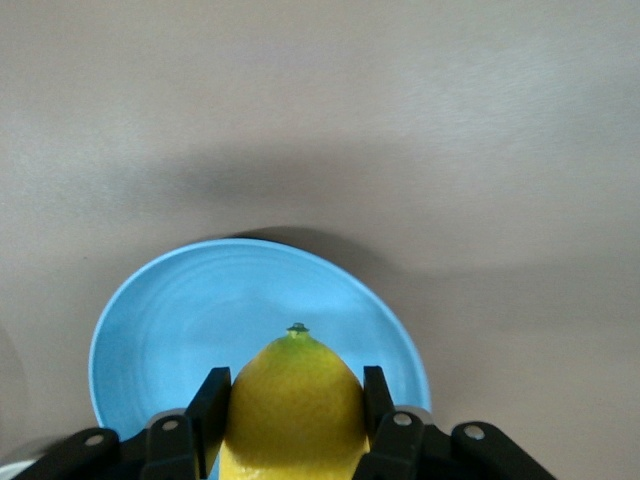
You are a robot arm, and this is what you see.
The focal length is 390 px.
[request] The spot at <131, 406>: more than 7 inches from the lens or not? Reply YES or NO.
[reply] YES
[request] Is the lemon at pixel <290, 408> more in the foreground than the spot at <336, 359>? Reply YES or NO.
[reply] YES
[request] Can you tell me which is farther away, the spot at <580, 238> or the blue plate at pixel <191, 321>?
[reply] The blue plate at pixel <191, 321> lies farther out.
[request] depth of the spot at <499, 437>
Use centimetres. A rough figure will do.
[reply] Somewhere near 10 centimetres.
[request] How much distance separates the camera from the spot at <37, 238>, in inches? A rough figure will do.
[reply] 10 inches.
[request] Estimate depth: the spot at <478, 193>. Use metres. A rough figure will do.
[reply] Roughly 0.20 metres from the viewpoint.
